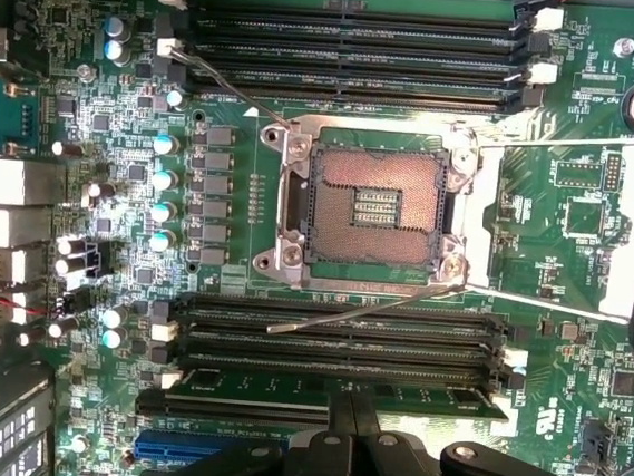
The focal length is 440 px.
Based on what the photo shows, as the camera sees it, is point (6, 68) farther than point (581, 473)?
No

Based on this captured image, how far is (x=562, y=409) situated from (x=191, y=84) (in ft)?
0.72

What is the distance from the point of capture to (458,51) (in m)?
0.18

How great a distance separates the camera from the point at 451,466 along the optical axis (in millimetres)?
98

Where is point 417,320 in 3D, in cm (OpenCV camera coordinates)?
(4.5, 3.7, 19.7)

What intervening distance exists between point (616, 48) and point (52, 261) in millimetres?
265

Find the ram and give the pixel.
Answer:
(324,389)

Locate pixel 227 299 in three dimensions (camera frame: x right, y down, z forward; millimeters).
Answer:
(-40, 27, 195)

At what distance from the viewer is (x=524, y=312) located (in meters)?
0.20

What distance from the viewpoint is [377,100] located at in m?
0.19

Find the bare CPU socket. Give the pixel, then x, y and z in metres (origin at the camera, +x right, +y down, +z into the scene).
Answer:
[368, 206], at (0.022, -0.014, 0.193)

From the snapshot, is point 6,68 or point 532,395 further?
point 532,395

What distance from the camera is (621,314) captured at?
0.15 meters

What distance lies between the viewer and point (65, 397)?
20.5cm

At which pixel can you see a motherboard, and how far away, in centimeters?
(403, 109), 19.0 centimeters

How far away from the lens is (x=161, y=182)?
0.19 meters

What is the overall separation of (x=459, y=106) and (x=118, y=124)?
0.487 feet

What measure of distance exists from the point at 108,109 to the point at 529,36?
179 millimetres

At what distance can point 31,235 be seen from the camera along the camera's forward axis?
0.18 metres
